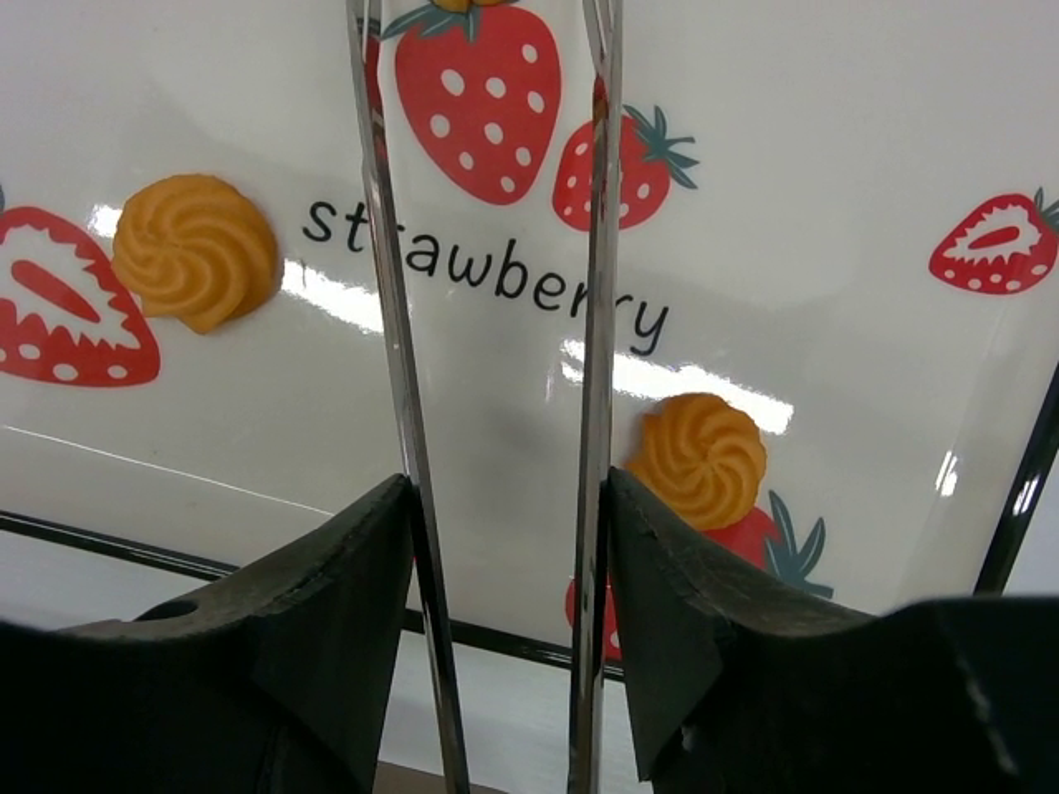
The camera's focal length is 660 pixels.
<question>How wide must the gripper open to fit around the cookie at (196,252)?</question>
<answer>0.040 metres wide.</answer>
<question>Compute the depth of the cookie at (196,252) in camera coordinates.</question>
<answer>Close to 0.168 metres.</answer>
